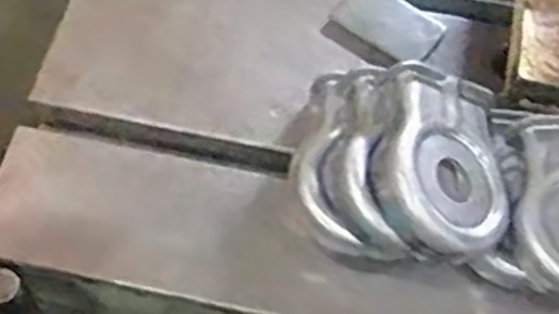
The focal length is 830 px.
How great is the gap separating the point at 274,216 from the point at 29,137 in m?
0.196

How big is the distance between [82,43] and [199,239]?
0.619 ft

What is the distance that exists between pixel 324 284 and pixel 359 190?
90mm

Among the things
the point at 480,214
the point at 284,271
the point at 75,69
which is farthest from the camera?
the point at 75,69

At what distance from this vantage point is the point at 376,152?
0.536m

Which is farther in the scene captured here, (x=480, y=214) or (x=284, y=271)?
(x=284, y=271)

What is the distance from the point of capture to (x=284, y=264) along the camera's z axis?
23.19 inches

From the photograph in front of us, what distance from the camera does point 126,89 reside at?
64.6cm

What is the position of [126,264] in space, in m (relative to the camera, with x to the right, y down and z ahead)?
(-0.107, 0.075, 0.575)

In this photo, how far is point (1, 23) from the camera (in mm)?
1631

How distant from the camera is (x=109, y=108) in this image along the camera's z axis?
0.640m

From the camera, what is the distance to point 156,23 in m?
0.668

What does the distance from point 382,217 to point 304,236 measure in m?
0.092

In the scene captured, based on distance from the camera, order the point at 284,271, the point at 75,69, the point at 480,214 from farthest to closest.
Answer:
the point at 75,69, the point at 284,271, the point at 480,214

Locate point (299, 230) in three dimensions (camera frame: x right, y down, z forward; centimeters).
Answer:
(1.4, 5.3, 59.5)

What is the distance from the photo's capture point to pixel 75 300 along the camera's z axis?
2.097ft

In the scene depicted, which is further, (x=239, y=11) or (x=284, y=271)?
(x=239, y=11)

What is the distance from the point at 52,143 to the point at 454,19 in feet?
1.099

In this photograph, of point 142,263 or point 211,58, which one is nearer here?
point 142,263

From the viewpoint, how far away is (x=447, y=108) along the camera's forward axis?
0.555 meters

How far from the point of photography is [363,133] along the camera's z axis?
0.548m

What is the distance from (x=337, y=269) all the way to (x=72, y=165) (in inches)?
8.09

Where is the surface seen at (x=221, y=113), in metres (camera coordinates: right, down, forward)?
(-0.045, -0.034, 0.645)
